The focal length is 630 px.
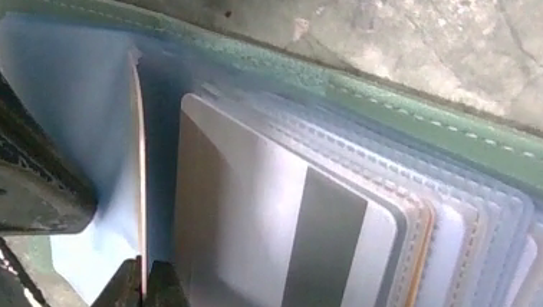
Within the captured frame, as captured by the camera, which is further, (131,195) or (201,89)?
(131,195)

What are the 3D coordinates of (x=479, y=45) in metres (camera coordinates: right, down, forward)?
(0.032, -0.017, 0.107)

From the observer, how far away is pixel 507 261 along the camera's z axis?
116 mm

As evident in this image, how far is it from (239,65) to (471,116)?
49 mm

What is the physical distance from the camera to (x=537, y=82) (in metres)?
0.104

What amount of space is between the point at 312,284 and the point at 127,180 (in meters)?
0.060

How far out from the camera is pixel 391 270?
0.418 feet

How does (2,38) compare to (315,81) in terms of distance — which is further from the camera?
(2,38)

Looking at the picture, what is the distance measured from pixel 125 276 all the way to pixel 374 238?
0.050 meters

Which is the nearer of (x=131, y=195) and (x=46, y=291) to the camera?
(x=131, y=195)

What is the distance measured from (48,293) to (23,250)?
0.76 inches

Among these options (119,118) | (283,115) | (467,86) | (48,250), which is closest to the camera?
(467,86)

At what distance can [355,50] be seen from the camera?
120 millimetres

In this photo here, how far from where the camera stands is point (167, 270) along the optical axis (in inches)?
5.10

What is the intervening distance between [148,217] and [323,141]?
5.7cm

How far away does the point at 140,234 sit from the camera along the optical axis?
6.60 inches

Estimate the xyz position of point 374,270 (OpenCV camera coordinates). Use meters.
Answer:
(0.020, 0.024, 0.129)

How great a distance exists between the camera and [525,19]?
10.2cm

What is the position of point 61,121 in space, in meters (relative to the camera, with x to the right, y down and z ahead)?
(-0.061, -0.009, 0.174)

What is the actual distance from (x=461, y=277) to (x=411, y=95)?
0.035 metres

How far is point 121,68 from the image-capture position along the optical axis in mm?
155

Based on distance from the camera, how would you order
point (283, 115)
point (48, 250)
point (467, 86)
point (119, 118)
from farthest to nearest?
point (48, 250) > point (119, 118) > point (283, 115) > point (467, 86)

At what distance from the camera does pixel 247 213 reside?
141 millimetres
